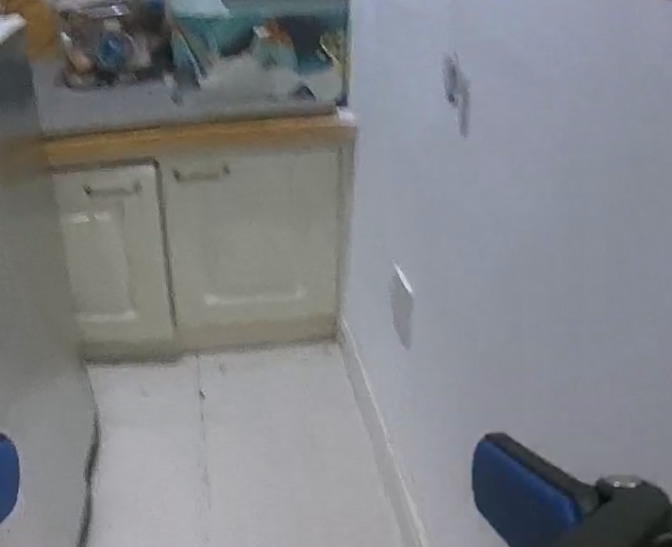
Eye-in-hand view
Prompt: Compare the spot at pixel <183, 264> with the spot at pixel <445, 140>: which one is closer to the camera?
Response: spot at pixel <445, 140>

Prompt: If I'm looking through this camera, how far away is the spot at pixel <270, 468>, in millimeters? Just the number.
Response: 1199

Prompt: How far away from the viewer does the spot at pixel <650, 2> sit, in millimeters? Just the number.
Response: 404

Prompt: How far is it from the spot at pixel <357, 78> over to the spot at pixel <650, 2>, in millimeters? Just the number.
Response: 843

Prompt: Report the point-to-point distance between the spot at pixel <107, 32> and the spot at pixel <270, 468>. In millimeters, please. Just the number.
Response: 903

